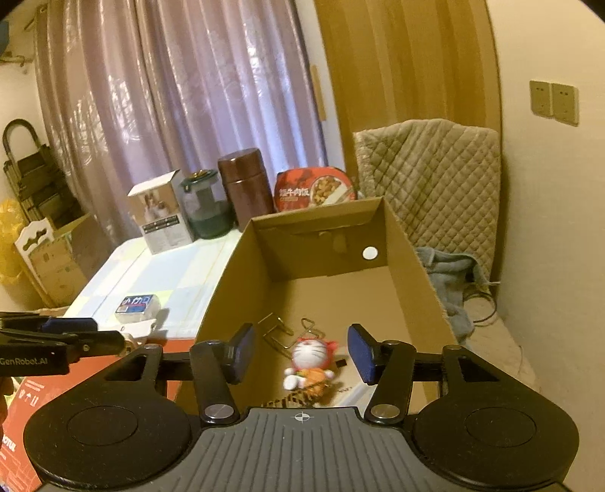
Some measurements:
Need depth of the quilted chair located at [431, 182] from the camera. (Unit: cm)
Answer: That's 65.4 centimeters.
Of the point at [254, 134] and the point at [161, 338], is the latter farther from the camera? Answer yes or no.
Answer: no
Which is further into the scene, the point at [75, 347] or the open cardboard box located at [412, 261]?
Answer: Probably the open cardboard box located at [412, 261].
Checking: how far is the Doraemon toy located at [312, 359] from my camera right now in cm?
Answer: Close to 28.2 centimeters.
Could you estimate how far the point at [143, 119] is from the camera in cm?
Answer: 131.5 centimeters, roughly.
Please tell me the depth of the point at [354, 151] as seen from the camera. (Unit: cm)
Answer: Maybe 67.9 centimeters.
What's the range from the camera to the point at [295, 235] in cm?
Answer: Around 44.4 centimeters.
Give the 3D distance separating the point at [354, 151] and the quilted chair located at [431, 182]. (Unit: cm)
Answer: approx 21.3 centimeters
